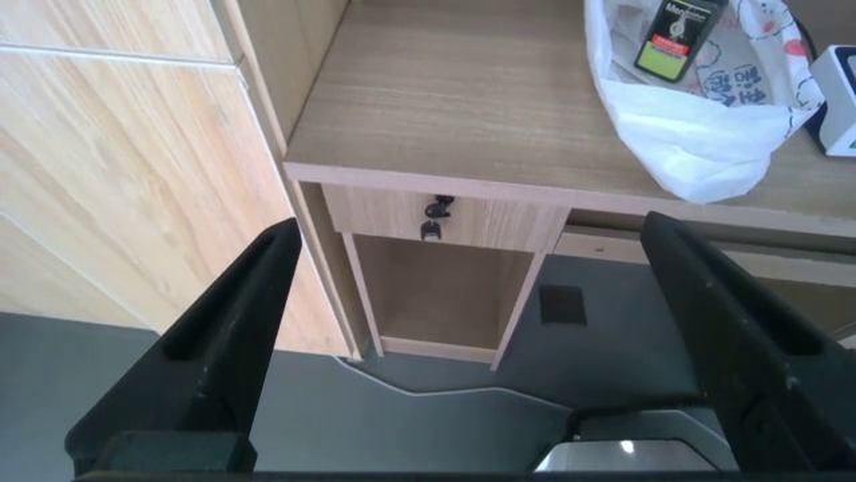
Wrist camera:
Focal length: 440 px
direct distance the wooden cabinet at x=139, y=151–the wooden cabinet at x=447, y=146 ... 341mm
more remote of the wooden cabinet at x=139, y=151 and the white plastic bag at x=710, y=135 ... the wooden cabinet
